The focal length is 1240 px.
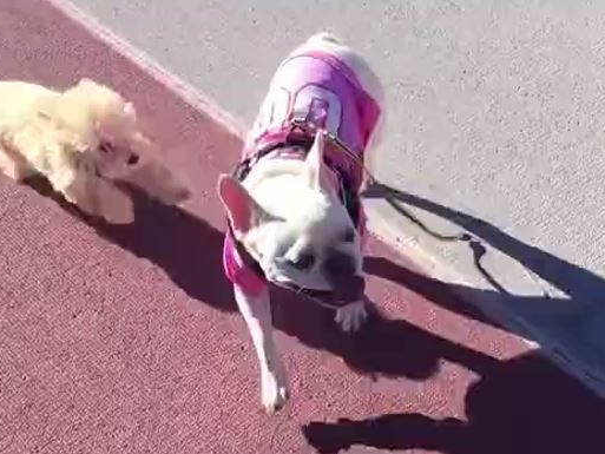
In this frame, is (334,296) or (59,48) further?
(59,48)

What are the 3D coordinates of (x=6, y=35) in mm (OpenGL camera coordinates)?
(-914, 590, -3801)

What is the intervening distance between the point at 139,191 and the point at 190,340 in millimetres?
516

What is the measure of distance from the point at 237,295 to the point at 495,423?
0.66 metres

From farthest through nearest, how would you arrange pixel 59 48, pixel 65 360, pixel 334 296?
pixel 59 48 → pixel 65 360 → pixel 334 296

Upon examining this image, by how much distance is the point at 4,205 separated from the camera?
3301 mm

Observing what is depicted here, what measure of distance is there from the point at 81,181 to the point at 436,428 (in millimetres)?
1076

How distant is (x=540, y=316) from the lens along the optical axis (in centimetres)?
303

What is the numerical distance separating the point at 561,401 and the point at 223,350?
2.64ft

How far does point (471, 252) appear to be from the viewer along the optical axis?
3.17m

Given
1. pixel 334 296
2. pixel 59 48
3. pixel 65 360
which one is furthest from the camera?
pixel 59 48

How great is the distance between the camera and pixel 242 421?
9.33 feet

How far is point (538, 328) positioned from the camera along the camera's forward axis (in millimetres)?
3003

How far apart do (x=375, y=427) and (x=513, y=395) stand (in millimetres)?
333

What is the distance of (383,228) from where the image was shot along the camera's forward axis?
3.23 m

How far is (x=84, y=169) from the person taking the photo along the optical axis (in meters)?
3.11

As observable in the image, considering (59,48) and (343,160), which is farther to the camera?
(59,48)

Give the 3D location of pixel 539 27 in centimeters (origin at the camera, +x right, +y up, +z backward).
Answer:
(73, 61, -380)

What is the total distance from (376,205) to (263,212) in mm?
893

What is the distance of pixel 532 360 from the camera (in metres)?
2.94

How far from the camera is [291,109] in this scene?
273 cm

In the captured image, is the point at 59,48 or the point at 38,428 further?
the point at 59,48

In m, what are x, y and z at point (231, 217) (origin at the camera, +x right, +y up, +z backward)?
(-0.14, 0.02, -2.47)
